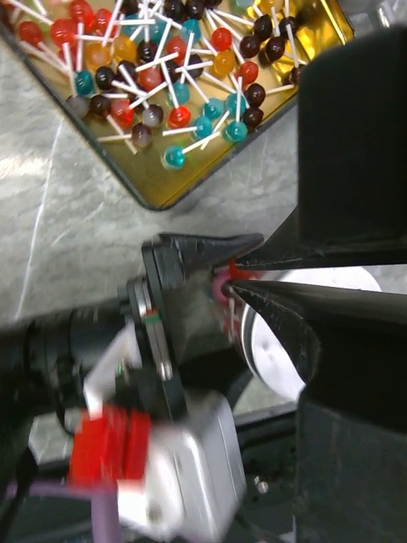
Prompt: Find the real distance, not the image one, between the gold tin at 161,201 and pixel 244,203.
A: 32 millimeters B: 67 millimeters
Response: B

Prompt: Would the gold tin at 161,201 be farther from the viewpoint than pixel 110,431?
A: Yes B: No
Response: A

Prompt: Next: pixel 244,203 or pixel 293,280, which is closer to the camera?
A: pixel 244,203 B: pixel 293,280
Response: B

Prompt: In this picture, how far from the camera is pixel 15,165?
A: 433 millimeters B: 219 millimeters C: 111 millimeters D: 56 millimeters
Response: B

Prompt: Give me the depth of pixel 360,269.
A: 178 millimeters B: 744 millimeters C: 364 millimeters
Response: A

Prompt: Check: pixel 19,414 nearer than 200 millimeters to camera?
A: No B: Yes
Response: B

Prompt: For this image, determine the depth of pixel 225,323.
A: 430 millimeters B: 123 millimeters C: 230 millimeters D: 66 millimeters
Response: C

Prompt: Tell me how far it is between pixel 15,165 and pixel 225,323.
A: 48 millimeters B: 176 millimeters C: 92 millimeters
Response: B

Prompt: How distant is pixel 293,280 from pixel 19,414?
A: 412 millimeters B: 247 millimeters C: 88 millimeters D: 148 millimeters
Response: D

